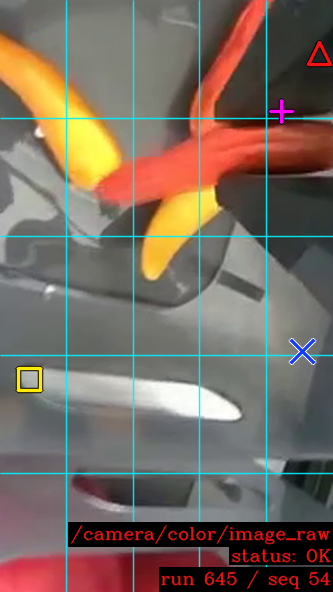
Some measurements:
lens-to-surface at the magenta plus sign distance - 89 mm.
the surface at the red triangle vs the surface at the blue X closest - The surface at the red triangle.
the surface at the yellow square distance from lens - 181 mm.
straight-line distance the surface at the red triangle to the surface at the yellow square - 141 mm.
